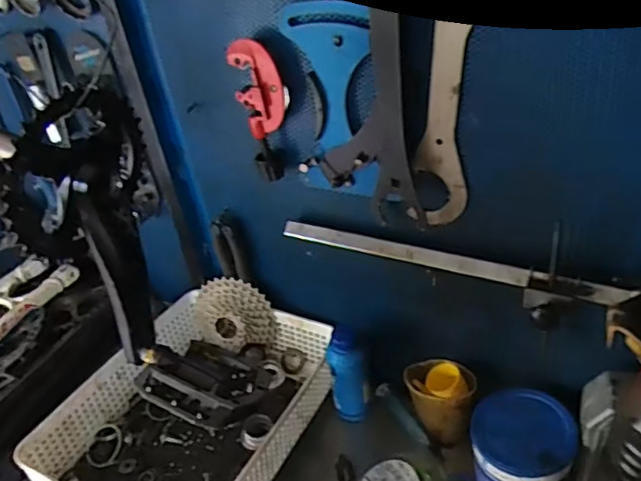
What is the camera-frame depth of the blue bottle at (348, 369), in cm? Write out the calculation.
Opposite edges: (339, 327), (356, 422)
True size across the view: about 12.1 cm
Size in pixels = sqrt((356 - 339)^2 + (422 - 327)^2) = 97 px
Focal length: about 590 px
Depth = focal length * true size / size in pixels = 590 * 12.1 / 97 = 73.6 cm
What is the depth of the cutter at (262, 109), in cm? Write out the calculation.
Opposite edges: (239, 38), (282, 176)
True size across the view: about 15.3 cm
Size in pixels = sqrt((282 - 239)^2 + (176 - 38)^2) = 145 px
Depth = focal length * true size / size in pixels = 590 * 15.3 / 145 = 62.3 cm
